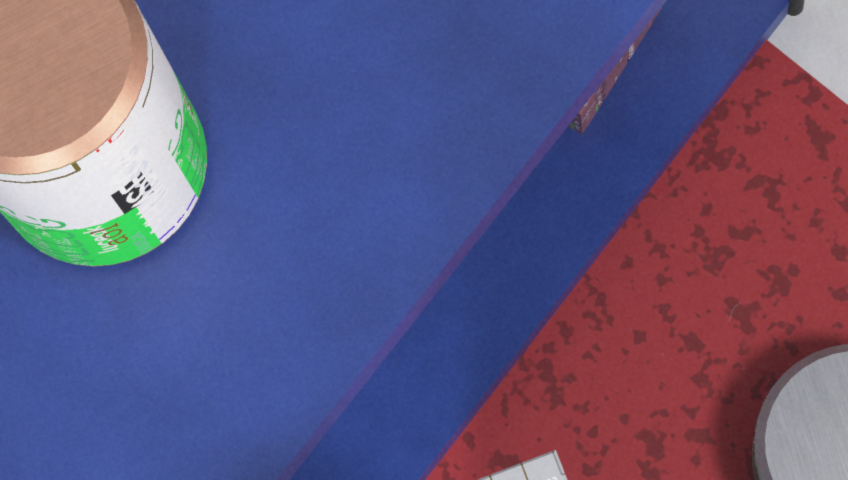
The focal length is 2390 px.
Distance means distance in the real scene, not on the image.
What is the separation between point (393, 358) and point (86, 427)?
22.6cm

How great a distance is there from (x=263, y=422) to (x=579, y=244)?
0.825 feet

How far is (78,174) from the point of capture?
0.728 meters

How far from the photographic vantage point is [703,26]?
103.4 centimetres

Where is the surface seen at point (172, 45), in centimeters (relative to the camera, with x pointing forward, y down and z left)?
(84.0, -6.8, 8.8)

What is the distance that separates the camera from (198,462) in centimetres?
79.6

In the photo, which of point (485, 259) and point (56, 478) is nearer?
point (56, 478)

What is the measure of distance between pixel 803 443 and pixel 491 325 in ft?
0.461

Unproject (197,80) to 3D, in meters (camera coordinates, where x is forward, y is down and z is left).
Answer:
(0.835, -0.056, 0.079)

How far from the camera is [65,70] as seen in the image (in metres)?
0.721

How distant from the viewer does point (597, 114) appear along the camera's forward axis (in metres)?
1.027

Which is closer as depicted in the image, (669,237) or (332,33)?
(332,33)

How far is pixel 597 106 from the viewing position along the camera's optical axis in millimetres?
1022

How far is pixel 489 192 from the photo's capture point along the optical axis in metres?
0.814

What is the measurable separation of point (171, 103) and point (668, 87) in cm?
32.6

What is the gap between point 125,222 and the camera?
78.0cm

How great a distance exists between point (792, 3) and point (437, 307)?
0.204m

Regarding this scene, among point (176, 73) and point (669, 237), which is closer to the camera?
point (176, 73)

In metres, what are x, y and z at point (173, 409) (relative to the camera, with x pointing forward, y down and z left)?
(0.802, 0.057, 0.084)

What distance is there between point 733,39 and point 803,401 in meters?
0.168

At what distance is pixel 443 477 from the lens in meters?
1.001
